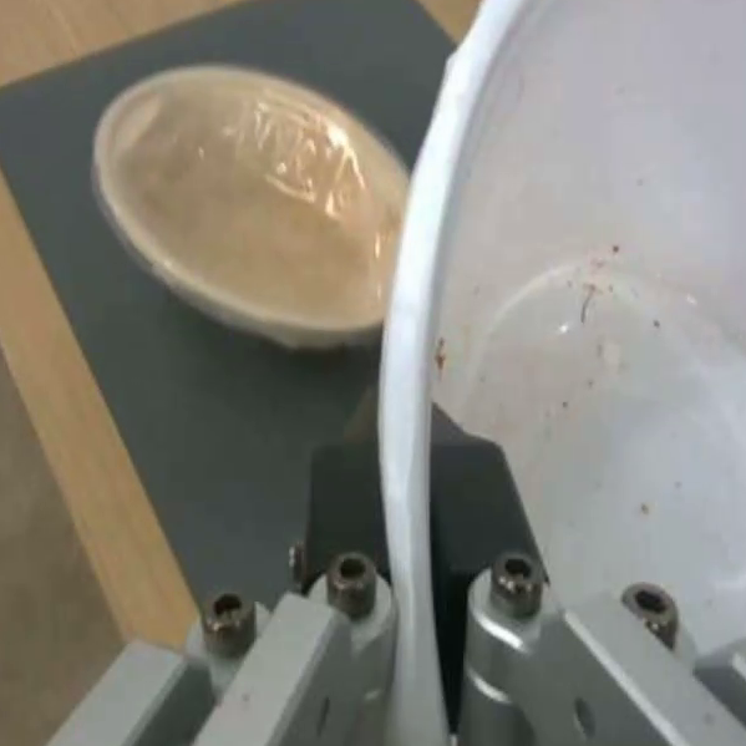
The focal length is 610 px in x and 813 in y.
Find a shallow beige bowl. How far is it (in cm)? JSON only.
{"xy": [254, 193], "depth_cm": 40.8}
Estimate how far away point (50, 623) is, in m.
1.07
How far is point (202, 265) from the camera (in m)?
0.38
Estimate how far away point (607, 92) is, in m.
0.17
